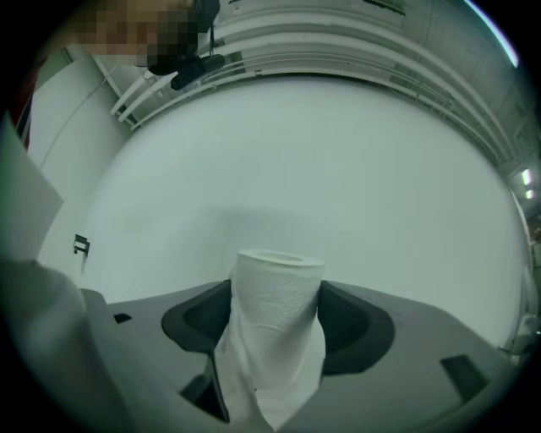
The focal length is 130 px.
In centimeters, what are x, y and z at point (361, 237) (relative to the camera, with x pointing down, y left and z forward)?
(3.8, -16.5, 20.8)

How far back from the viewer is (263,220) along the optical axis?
0.246 metres

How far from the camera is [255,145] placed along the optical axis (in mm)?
346

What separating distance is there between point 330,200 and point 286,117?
376 millimetres

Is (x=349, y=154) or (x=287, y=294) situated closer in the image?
(x=287, y=294)

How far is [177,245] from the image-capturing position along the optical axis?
0.251m

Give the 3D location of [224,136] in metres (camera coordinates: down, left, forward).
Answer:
(-0.291, 0.174, 0.404)

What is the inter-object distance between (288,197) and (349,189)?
13.5 cm

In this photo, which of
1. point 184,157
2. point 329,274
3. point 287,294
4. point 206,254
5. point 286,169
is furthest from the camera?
point 184,157

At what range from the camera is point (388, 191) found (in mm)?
235

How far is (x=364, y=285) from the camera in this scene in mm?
176

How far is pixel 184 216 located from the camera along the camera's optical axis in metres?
0.279

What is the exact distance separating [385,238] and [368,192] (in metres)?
0.106

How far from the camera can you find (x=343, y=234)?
21.5cm

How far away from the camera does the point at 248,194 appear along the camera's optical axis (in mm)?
275

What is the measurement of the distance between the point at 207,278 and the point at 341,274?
24.5 centimetres

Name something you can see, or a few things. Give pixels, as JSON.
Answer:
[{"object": "roll", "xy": [275, 331]}]

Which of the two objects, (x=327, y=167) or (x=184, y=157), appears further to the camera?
(x=184, y=157)
